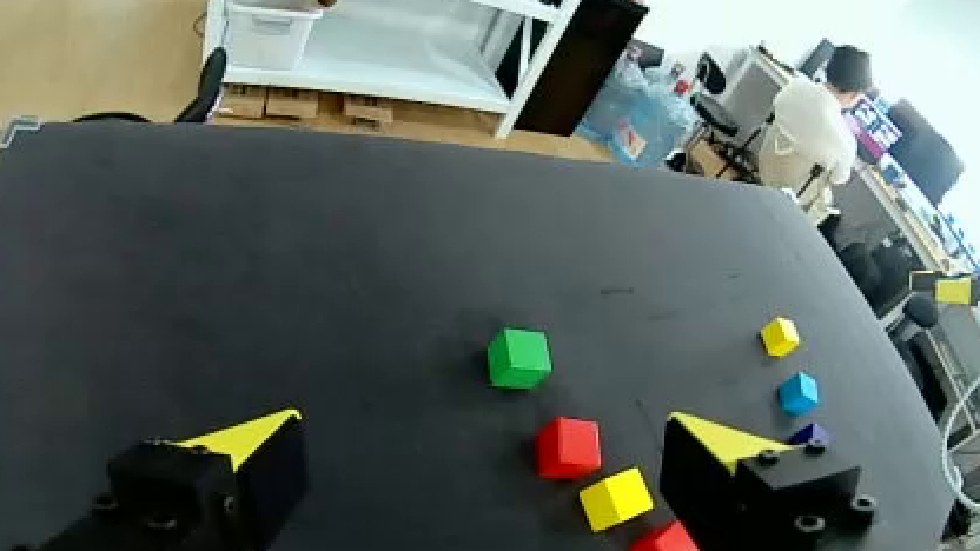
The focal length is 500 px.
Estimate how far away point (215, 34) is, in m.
1.230
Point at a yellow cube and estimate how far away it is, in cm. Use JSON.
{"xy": [613, 500], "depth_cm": 26.4}
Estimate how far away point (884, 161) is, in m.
2.034
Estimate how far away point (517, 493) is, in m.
0.277
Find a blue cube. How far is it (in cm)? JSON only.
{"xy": [797, 394], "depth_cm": 41.3}
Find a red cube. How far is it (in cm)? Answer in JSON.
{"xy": [566, 441], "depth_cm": 28.2}
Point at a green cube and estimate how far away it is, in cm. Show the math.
Position in the image: (519, 363)
Opposite edges: (488, 357), (547, 357)
Span in the image = 547 - 488 = 59 px
Physical span ~ 3.9 cm
Distance from the camera = focal length * physical span / span in the image = 500 * 3.9 / 59 = 33.1 cm
